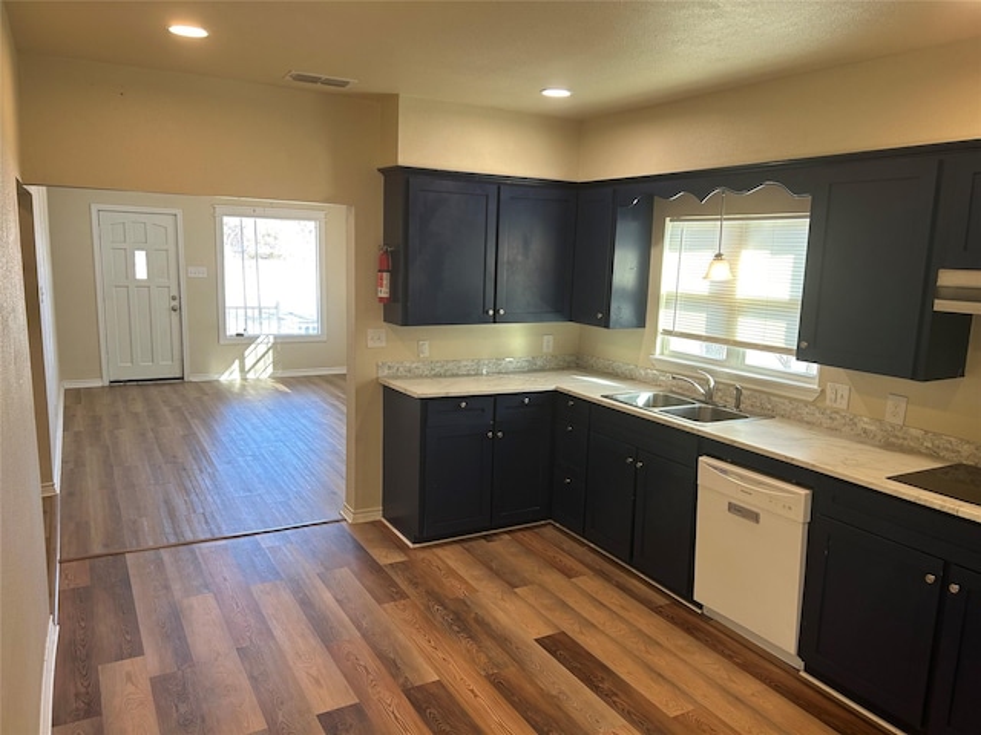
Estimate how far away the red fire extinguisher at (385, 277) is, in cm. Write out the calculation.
Edges: (385, 244), (383, 303)
Real span ≈ 34.7 cm
Span in the image = √((385 − 383)² + (303 − 244)²) = 59 px
Focal length ≈ 710 px
Distance = focal length × real span / span in the image = 710 × 34.7 / 59 = 417.6 cm
